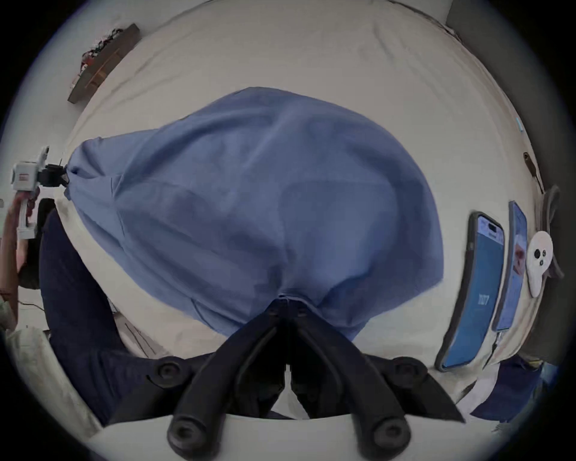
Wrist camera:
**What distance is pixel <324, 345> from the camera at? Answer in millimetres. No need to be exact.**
I'd estimate 62 millimetres.

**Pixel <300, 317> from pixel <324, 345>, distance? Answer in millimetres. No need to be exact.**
About 24 millimetres, straight-line.

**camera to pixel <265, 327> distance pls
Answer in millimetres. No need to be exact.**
Pixel <265, 327> sits about 76 millimetres away.

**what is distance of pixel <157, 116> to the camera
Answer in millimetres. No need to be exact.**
About 141 millimetres.

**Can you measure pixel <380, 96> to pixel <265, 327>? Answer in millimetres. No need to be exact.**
Roughly 202 millimetres.

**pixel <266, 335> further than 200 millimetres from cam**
no

